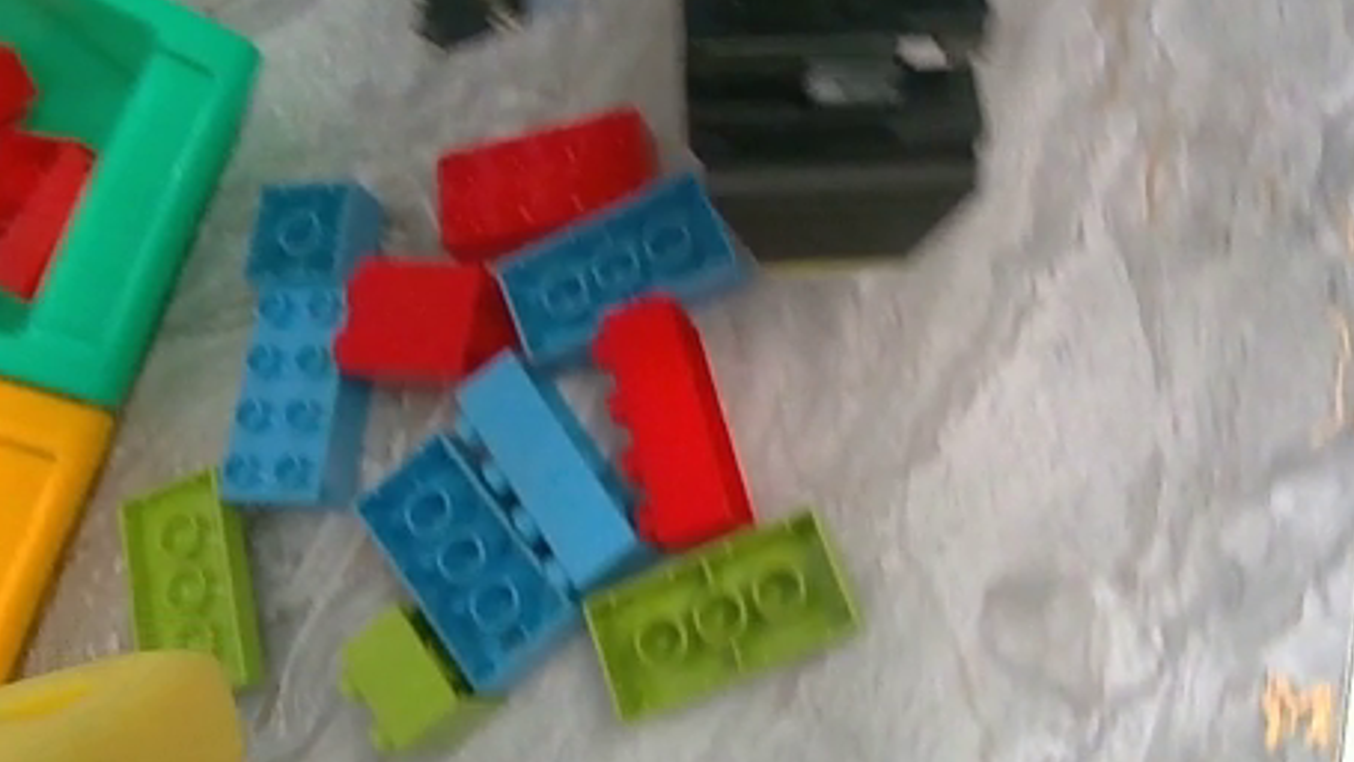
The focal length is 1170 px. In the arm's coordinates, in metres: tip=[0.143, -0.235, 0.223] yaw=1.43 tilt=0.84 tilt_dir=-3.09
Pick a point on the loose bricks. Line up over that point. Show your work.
Loose bricks: pixel (531, 430)
Spot straight below the gripper: (994, 730)
Gap right in the image ≈ -0.112 m
Gap up in the image ≈ 0.073 m
Image right, in the arm's axes = (cos(yaw), sin(yaw)) = (cos(1.43), sin(1.43)) = (0.140, 0.990)
Image up, in the arm's axes = (-sin(yaw), cos(yaw)) = (-0.990, 0.140)
Move = gap right × image right + gap up × image up = -0.112 × (0.140, 0.990) + 0.073 × (-0.990, 0.140) = (-0.088, -0.101) m
Target = tip + move = (0.143, -0.235) + (-0.088, -0.101) = (0.055, -0.336) m
Length of the move = √((-0.088)² + (-0.101)²) = 0.134 m
Already lined up (within 0.02 m)? 0.134 ≥ 0.02, so no
